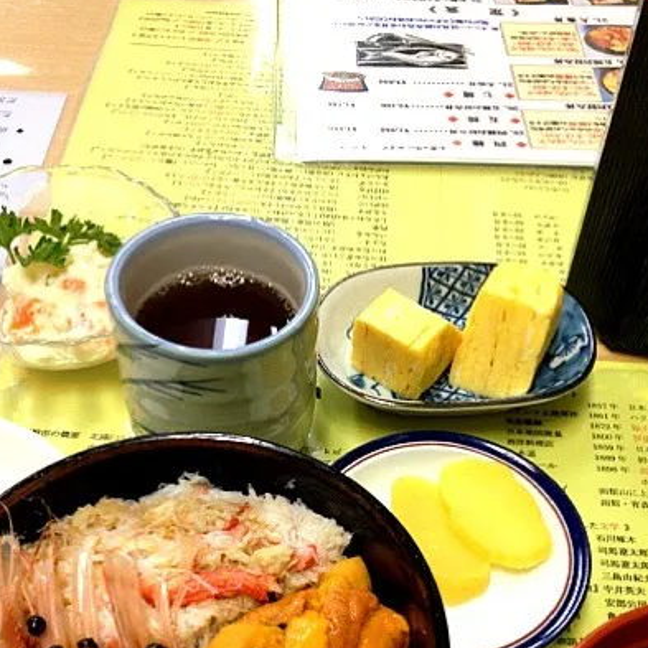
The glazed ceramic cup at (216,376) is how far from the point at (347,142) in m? about 0.265m
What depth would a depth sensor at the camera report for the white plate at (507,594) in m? about 0.483m
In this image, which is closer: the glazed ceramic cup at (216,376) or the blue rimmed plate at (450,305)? the glazed ceramic cup
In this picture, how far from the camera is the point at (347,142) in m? about 0.676m
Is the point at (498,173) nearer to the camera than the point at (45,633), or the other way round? the point at (45,633)
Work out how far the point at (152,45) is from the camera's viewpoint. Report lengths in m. about 0.738m
